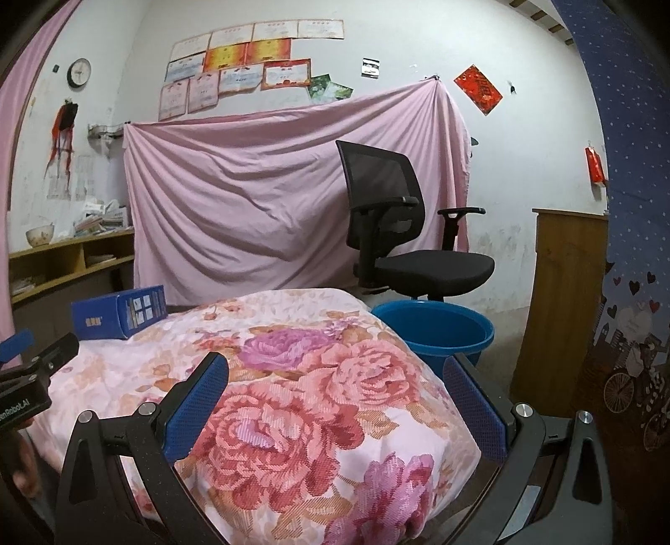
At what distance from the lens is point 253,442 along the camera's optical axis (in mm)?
155

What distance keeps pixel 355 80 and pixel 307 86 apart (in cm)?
27.6

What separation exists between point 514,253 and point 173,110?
2394 mm

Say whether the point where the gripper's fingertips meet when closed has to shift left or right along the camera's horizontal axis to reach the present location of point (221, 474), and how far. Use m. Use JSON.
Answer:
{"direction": "left", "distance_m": 0.076}

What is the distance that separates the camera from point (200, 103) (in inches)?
42.29

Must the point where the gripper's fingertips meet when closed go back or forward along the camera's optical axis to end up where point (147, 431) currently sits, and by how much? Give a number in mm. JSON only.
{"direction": "back", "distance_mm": 79}

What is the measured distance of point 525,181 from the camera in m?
1.367

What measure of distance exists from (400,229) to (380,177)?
0.877 ft

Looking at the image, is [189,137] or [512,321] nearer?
[189,137]

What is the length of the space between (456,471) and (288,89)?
1.580 meters

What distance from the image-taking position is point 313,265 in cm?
129.4

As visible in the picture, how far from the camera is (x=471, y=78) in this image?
1167mm

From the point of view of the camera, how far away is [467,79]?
117.0 centimetres

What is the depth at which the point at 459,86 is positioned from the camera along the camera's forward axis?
3.877 ft

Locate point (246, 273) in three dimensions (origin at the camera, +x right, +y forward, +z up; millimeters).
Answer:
(-428, 1244, 31)

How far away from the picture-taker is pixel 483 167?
52.05 inches

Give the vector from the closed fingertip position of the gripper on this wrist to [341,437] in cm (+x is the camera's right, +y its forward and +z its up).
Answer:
(0.6, 3.0, -7.6)

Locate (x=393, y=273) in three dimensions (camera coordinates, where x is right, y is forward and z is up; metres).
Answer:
(0.184, 0.761, 0.017)

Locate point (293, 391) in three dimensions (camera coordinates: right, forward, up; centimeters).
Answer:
(-3.5, 21.5, -10.1)

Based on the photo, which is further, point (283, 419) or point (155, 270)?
point (155, 270)

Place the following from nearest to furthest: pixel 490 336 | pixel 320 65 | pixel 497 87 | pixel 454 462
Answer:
pixel 454 462, pixel 490 336, pixel 320 65, pixel 497 87

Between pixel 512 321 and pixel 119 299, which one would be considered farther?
pixel 512 321

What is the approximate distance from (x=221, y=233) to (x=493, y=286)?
1710 millimetres

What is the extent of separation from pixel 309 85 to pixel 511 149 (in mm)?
1398

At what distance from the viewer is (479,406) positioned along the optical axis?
7.1 cm

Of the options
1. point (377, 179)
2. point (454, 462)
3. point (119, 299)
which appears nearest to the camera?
point (454, 462)

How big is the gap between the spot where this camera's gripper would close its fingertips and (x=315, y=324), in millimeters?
275
